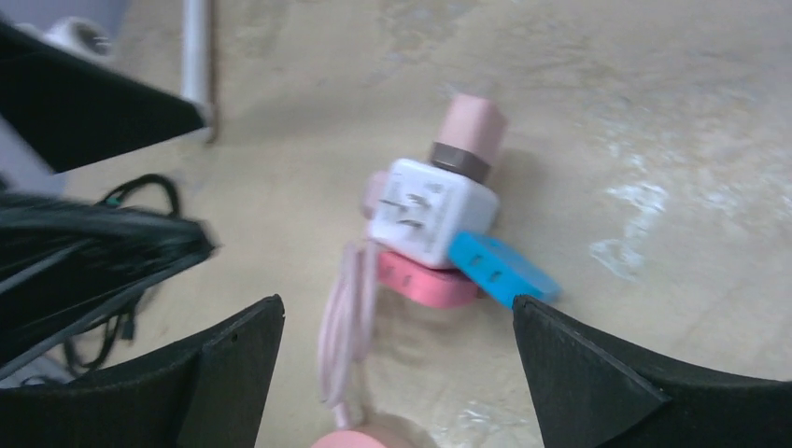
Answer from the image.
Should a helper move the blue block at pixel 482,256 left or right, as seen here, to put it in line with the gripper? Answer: left
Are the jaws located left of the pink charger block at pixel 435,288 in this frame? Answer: yes
